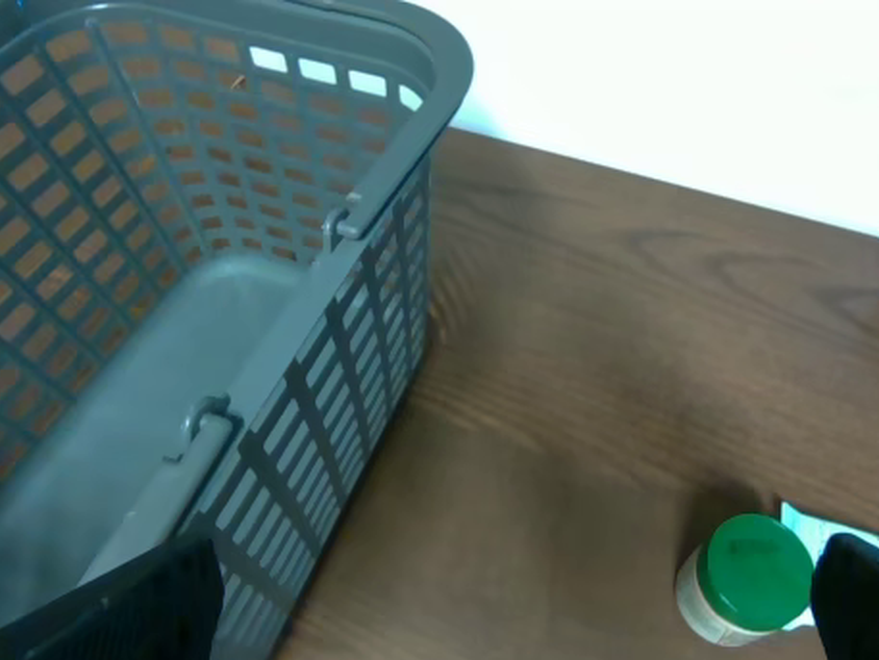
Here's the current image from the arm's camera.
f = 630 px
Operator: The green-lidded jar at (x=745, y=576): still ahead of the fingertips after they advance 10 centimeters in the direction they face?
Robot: yep
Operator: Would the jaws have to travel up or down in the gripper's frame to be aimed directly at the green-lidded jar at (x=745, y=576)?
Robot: down
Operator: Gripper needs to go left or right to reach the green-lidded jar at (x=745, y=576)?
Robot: right
